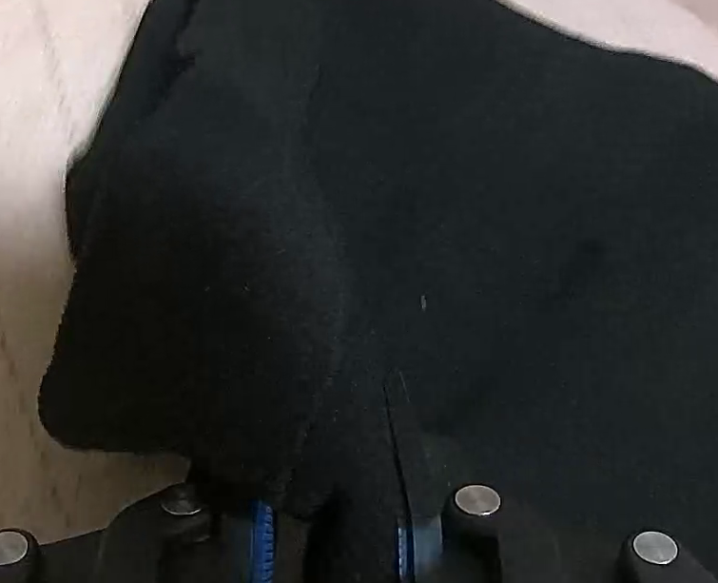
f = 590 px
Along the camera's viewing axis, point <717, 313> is 21.5 centimeters out.
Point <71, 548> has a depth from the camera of 7.1 centimeters.
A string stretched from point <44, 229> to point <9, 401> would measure 4.6 centimeters.
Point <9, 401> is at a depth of 11.0 centimeters.
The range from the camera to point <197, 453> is 8.3 centimeters.
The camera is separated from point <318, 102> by 18.8 centimeters.
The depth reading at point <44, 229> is 13.3 centimeters.
